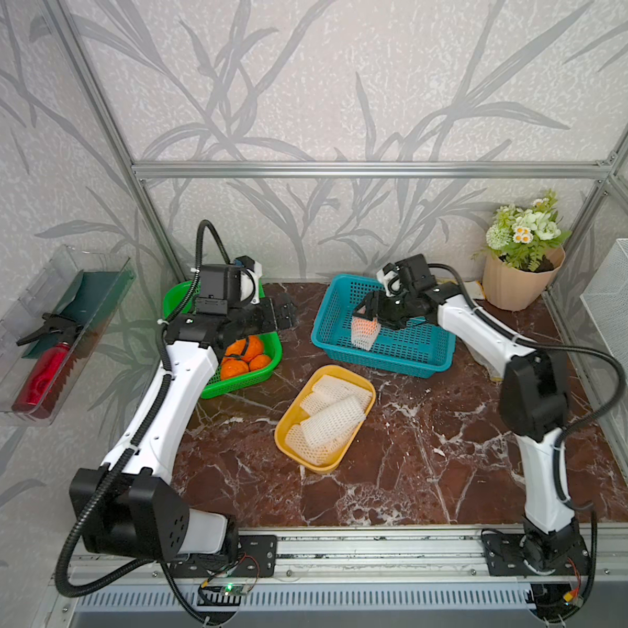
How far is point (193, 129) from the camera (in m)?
0.903
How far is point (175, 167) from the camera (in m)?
0.962
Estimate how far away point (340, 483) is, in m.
0.845
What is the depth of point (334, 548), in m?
0.772
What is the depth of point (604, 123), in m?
0.893
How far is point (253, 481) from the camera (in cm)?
84.6
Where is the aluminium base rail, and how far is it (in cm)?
(438, 576), 73.7 cm
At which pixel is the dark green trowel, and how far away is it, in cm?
(101, 295), 69.9 cm
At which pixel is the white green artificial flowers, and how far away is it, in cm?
(527, 237), 88.4 cm
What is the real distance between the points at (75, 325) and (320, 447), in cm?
52.2
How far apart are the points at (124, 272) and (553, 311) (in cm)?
115.7
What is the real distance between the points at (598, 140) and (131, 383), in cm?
131.2
